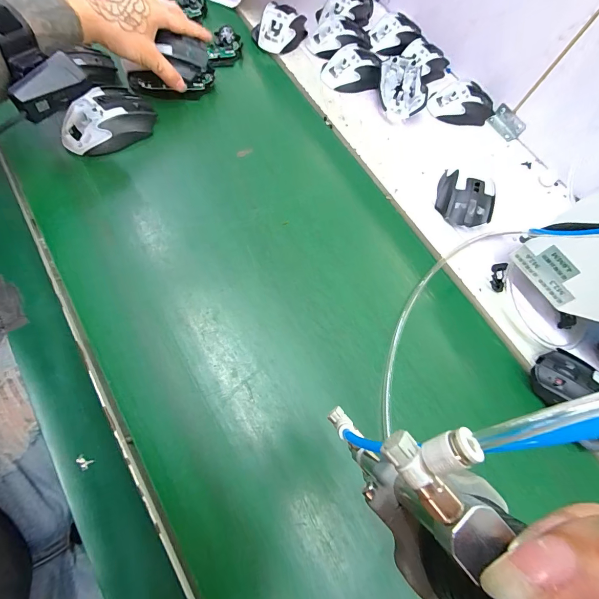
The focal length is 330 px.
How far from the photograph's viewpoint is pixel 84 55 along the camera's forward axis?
0.420 meters

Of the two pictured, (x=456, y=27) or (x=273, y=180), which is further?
(x=456, y=27)

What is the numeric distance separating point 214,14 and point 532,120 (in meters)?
0.561

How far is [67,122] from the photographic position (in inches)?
15.48

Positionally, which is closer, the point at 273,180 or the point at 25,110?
the point at 25,110

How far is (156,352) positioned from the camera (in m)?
0.330

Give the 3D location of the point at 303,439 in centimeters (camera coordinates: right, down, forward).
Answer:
(0.4, 13.9, 32.6)

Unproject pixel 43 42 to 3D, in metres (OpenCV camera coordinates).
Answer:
(-0.247, -0.249, 0.315)

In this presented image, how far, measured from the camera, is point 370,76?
1.698 ft

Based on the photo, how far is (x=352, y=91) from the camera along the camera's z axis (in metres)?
0.527

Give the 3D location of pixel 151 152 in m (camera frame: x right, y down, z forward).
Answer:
(-0.192, -0.192, 0.425)

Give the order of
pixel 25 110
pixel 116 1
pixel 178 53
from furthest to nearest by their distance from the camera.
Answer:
pixel 178 53
pixel 116 1
pixel 25 110

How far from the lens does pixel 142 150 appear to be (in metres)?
0.422

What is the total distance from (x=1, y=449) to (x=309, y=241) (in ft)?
1.364

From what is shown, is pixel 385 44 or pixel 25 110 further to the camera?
pixel 385 44

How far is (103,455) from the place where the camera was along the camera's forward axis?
28.5cm

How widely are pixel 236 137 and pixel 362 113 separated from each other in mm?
205

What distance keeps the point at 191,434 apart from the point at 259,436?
6.4 cm

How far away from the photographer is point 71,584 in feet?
1.190

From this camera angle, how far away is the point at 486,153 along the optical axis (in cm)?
53.3

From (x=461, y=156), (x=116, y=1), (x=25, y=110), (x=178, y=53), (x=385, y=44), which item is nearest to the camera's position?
(x=25, y=110)

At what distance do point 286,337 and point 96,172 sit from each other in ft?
0.999

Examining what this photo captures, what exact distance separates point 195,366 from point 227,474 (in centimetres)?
10.5
